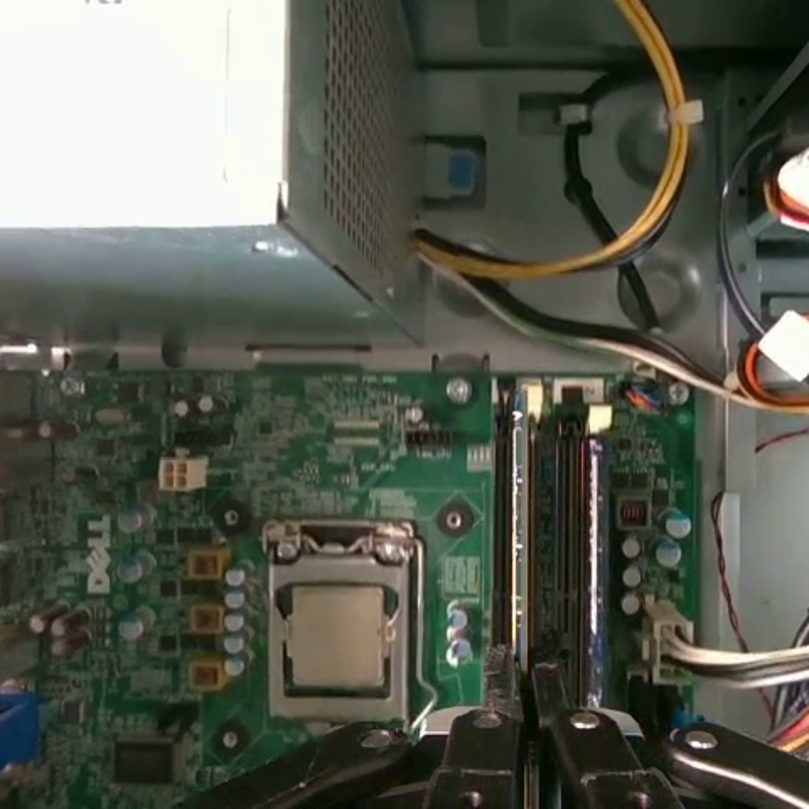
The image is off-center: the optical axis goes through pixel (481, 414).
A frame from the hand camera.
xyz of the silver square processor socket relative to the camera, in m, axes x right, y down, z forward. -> (-0.048, 0.070, 0.219)
